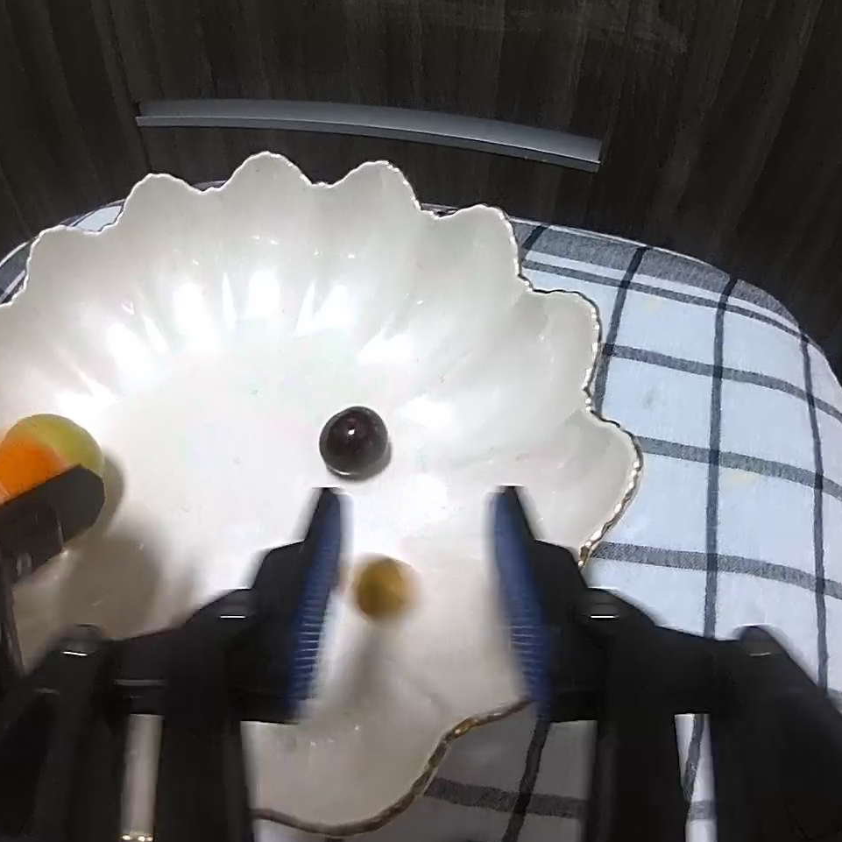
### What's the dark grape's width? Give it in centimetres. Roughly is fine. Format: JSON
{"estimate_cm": 3}

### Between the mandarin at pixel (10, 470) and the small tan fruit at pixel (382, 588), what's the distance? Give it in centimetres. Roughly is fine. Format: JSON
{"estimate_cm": 15}

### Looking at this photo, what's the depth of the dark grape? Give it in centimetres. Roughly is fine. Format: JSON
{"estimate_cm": 20}

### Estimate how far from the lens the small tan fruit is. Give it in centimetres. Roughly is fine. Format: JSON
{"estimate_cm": 19}

